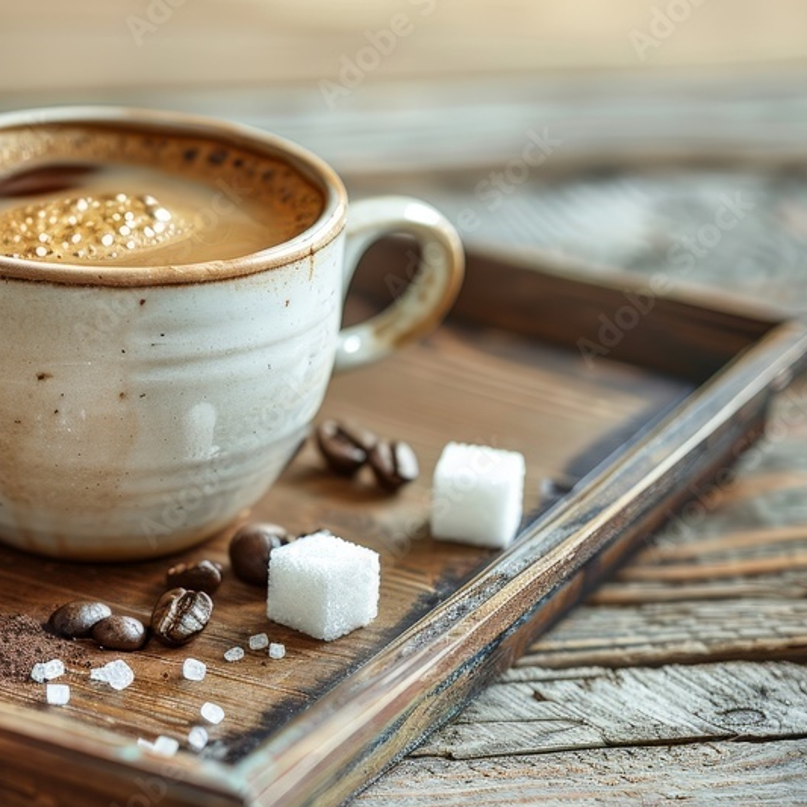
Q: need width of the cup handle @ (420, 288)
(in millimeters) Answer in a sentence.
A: A gripper closing on the cup handle @ (420, 288) needs an opening of about 23 mm.
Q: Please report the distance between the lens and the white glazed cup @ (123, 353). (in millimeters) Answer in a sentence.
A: The white glazed cup @ (123, 353) appears at a camera distance of 450 mm.
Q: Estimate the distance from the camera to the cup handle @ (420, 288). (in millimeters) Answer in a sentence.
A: By my estimate, the cup handle @ (420, 288) is 510 mm from the camera.
